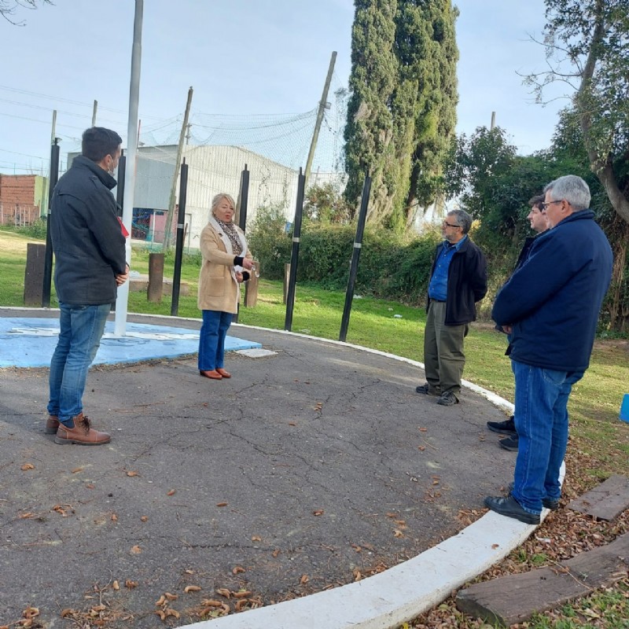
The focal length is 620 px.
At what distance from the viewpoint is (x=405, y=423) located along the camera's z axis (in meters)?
5.54

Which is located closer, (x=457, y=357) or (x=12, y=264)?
(x=457, y=357)

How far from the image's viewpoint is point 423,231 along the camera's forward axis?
2219cm

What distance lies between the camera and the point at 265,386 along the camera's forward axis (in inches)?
247

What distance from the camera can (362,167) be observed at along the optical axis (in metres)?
27.0

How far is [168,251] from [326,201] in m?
7.89

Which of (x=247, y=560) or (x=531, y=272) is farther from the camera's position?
(x=531, y=272)

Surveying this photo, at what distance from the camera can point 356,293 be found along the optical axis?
20.9 metres

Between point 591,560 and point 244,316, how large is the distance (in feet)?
31.8

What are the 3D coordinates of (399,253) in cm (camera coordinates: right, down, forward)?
(283, -202, 2039)

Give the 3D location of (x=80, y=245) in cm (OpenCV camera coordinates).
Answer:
(-148, -43, 389)

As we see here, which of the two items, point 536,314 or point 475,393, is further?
point 475,393

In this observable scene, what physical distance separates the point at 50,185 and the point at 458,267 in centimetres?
667

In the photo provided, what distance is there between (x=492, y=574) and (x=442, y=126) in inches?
1111

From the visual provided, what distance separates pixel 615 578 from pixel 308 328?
9.03 metres

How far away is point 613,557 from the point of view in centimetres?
328

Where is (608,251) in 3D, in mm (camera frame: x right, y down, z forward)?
(1681, -362, 3521)

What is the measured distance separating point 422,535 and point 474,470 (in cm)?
125

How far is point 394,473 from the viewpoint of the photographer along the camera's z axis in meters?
4.29

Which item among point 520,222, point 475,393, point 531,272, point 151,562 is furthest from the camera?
point 520,222

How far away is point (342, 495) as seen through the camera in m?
3.81

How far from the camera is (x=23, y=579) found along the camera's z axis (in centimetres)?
256

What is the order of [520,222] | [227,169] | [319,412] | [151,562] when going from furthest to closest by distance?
1. [227,169]
2. [520,222]
3. [319,412]
4. [151,562]
